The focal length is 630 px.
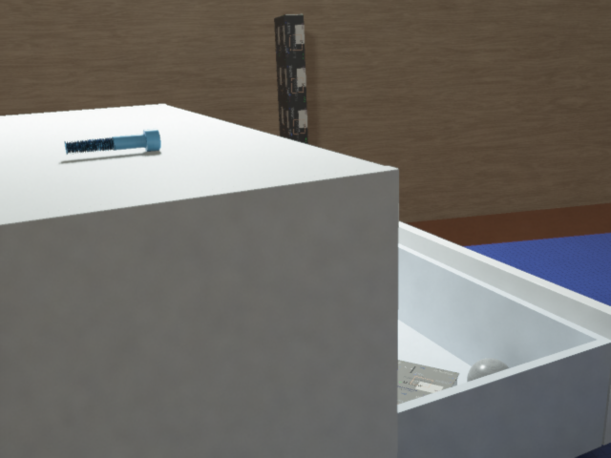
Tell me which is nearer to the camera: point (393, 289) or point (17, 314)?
point (17, 314)

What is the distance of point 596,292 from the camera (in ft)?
2.825

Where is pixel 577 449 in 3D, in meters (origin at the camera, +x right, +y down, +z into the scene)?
(0.220, 0.179, 0.510)

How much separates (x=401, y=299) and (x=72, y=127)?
1.356 feet

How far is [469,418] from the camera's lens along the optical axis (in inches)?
17.48

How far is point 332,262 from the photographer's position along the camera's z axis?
33.9 cm

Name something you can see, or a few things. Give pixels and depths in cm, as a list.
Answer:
- bolt (117, 143): 42.2 cm

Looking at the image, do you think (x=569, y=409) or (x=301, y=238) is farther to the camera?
(x=569, y=409)

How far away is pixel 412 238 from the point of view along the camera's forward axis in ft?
2.381

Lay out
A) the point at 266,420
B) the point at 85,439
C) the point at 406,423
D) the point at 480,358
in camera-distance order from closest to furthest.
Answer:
the point at 85,439, the point at 266,420, the point at 406,423, the point at 480,358

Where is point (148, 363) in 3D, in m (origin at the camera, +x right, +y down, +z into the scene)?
(-0.076, 0.065, 0.306)

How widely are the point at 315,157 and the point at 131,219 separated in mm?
140

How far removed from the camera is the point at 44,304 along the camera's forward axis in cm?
27.7

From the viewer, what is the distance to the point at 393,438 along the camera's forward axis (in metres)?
0.390

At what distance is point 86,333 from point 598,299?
73.9 centimetres

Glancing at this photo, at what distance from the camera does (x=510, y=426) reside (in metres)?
0.466

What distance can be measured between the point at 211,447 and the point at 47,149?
26.0 centimetres

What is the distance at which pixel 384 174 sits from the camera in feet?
1.115
